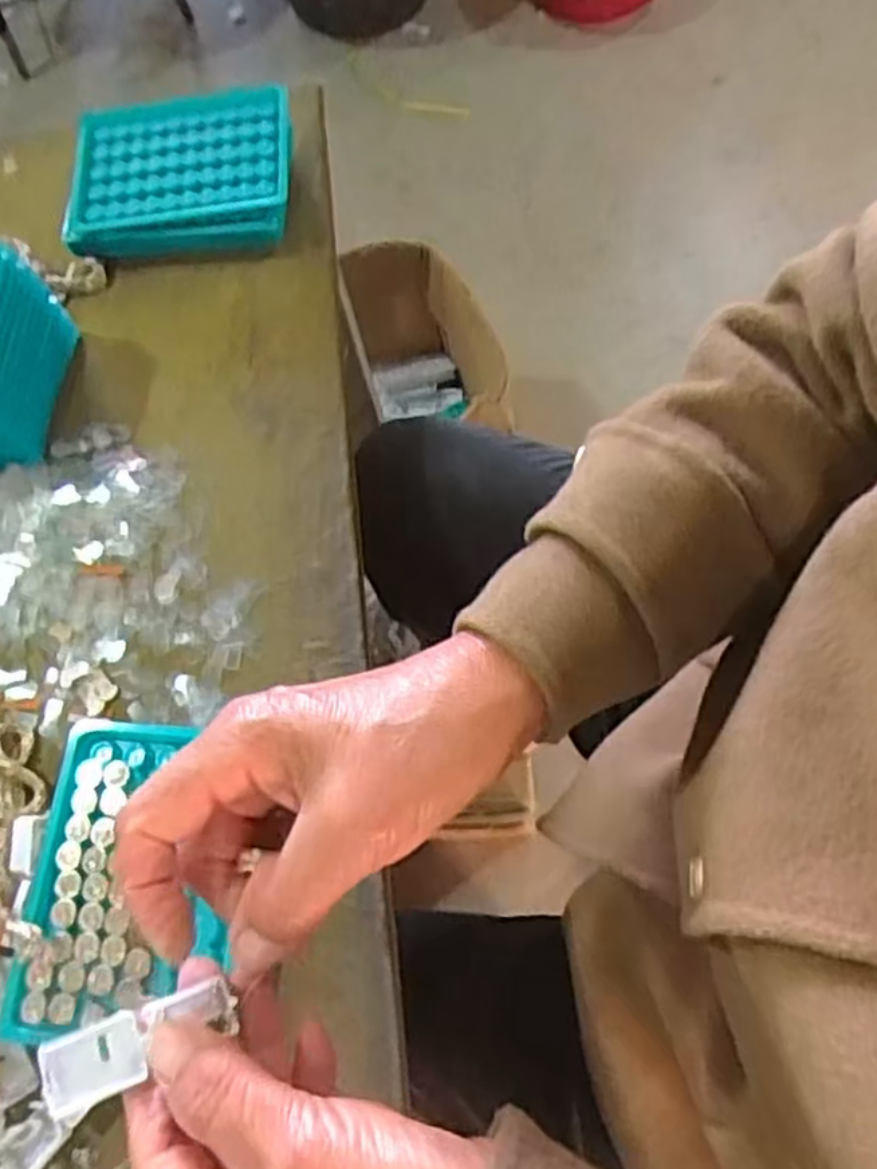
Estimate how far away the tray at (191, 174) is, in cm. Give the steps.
Edges: (72, 174), (291, 174)
Physical size ≈ 13.1 cm
Size in pixels = 291 − 72 = 219 px
Focal length ≈ 870 px
Depth = focal length × physical size ÷ size in pixels = 870 × 13.1 ÷ 219 = 52.0 cm
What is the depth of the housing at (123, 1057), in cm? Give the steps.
Edges: (41, 1089), (237, 1002)
Physical size ≈ 6.4 cm
Size in pixels = √((237 − 41)² + (1089 − 1002)²) = 214 px
Depth = focal length × physical size ÷ size in pixels = 870 × 6.4 ÷ 214 = 26.0 cm
